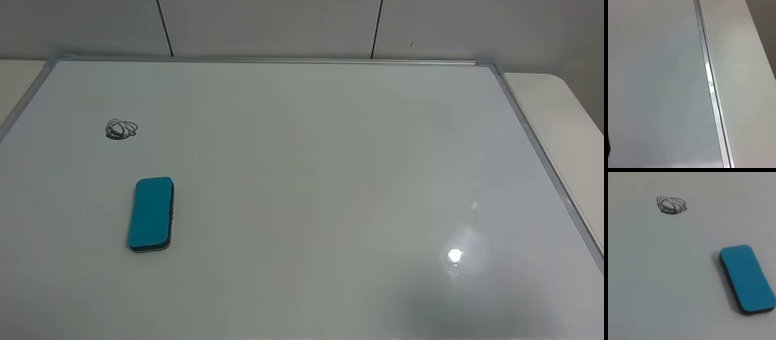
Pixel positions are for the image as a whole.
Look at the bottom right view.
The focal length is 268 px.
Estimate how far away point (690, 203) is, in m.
0.572
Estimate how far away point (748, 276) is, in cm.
45.7
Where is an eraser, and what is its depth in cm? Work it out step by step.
Location: (748, 278)
Endpoints: (734, 245), (761, 312)
Apparent size = sqrt((761 - 734)^2 + (312 - 245)^2) = 72 px
Actual size ≈ 13.0 cm
Depth = focal length * actual size / apparent size = 268 * 13.0 / 72 = 48.4 cm
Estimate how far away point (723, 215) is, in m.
0.552
